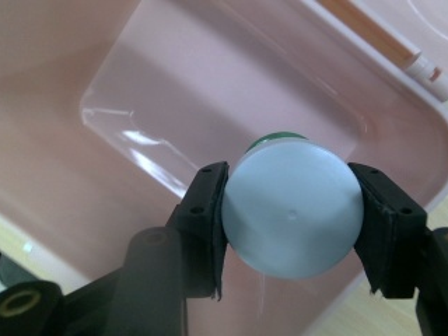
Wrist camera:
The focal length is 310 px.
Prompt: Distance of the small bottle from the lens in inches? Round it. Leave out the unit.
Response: 3

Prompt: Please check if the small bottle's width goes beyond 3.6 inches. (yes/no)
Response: no

